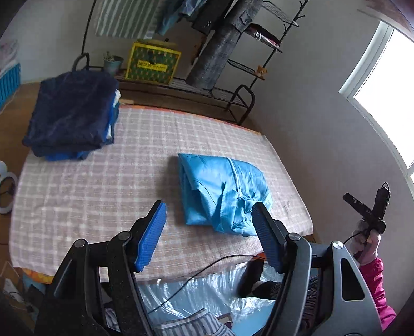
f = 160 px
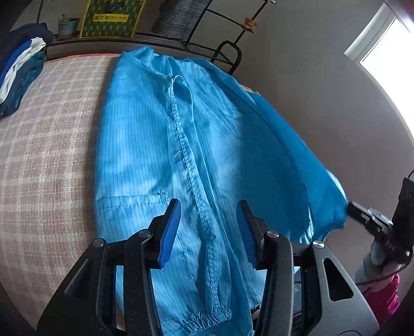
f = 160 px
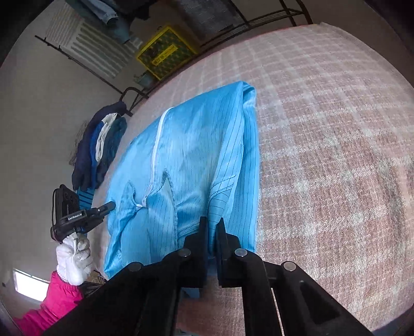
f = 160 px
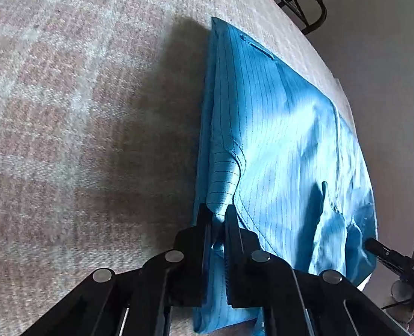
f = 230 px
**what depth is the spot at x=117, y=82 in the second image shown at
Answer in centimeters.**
26.1

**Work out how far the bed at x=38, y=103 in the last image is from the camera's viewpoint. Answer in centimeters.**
9.6

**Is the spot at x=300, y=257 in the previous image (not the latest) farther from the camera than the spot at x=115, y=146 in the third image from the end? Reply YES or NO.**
NO

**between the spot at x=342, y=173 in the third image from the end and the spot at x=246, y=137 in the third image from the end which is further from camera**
spot at x=342, y=173 in the third image from the end

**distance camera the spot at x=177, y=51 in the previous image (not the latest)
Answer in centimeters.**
72.0

